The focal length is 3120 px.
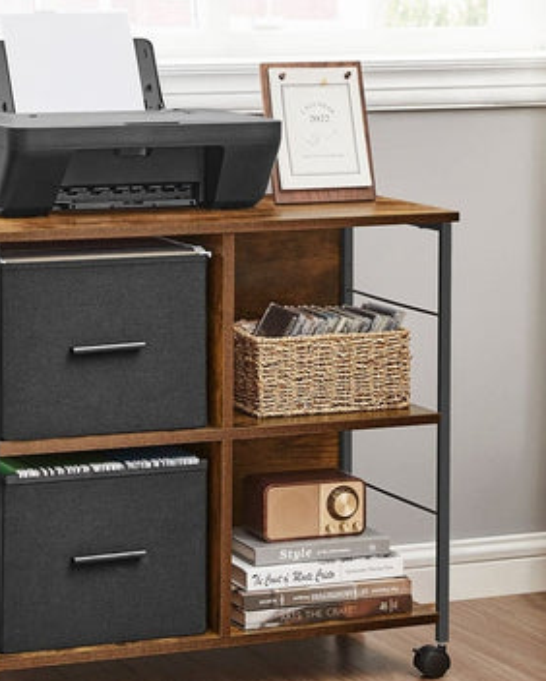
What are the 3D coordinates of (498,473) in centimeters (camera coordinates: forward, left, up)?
(586, -42, -25)

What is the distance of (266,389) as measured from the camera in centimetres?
492

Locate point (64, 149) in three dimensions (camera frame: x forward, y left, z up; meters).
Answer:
(4.64, 0.31, 0.28)

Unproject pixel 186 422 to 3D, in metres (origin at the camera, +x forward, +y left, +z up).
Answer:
(4.87, 0.13, -0.13)

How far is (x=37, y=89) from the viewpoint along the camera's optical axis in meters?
4.99

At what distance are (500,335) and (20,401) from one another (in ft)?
4.56

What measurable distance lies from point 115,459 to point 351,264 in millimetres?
743

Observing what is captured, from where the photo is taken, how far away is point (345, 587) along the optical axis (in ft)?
16.6

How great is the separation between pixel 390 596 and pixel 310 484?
0.74ft

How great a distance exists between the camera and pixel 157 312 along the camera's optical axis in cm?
481

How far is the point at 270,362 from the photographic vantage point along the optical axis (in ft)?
16.1

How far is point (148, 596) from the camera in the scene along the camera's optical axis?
16.0 ft

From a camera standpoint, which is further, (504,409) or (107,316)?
(504,409)

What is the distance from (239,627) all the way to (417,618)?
33 cm

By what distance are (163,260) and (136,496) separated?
37 cm

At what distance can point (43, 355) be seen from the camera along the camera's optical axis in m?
4.70

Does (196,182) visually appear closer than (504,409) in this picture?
Yes

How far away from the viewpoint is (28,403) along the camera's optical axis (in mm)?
4687

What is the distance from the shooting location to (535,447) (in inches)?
232

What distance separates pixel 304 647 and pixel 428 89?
1.03 metres

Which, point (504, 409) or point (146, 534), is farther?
point (504, 409)
